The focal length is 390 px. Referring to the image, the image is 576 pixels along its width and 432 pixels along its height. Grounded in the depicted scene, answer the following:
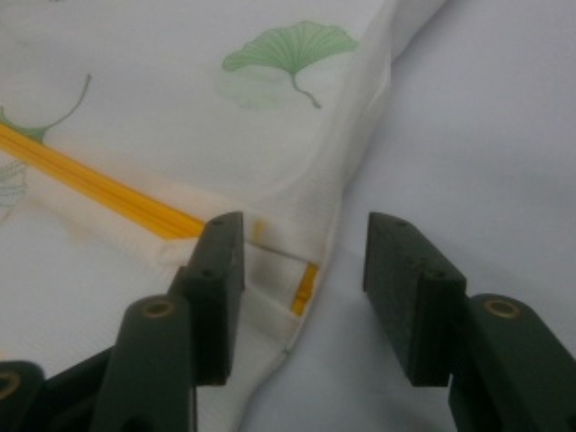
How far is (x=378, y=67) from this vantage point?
157mm

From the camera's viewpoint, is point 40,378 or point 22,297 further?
point 22,297

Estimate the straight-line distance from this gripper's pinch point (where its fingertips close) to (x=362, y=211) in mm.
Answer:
22

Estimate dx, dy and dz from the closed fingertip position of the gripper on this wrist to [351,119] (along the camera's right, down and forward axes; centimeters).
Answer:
(1.9, -4.0, 2.5)

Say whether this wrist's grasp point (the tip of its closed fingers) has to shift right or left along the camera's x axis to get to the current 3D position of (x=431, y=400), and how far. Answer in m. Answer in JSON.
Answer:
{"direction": "right", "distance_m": 0.031}

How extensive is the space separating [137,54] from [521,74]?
0.551 ft

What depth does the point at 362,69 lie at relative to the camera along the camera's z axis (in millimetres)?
154

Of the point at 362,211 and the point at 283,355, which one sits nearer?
the point at 283,355

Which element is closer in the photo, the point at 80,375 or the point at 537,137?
the point at 80,375

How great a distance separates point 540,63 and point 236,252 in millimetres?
148

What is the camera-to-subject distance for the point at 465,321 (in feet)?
0.223

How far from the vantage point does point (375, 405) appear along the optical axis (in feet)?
0.367

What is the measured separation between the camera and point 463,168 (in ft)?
0.458

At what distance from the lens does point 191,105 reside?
16.6 centimetres

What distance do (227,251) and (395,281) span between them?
0.035 meters

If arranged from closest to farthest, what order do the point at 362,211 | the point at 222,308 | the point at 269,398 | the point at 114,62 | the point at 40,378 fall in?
the point at 40,378 < the point at 222,308 < the point at 269,398 < the point at 362,211 < the point at 114,62

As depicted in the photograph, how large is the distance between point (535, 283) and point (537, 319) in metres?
0.066

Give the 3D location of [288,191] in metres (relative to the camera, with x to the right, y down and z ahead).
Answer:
(0.000, -0.008, 0.125)

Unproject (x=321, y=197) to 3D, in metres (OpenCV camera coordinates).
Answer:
(0.010, -0.006, 0.119)

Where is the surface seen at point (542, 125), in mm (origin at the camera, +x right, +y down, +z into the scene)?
(92, -33, 145)

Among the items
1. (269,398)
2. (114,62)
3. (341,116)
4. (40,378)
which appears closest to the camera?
(40,378)

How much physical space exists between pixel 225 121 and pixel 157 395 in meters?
0.126

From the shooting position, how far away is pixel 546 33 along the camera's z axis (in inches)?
6.51

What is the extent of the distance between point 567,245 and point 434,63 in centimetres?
8.6

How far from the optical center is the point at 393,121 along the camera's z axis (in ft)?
0.494

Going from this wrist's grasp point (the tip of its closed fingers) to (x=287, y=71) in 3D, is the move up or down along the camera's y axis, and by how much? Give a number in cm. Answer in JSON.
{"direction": "up", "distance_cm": 6.9}

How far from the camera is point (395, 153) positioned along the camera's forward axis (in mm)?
143
